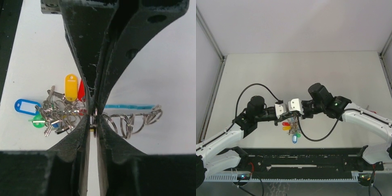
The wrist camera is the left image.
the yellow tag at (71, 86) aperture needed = 0.9 inches
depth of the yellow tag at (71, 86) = 12.5 inches
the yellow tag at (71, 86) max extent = 2.0 inches
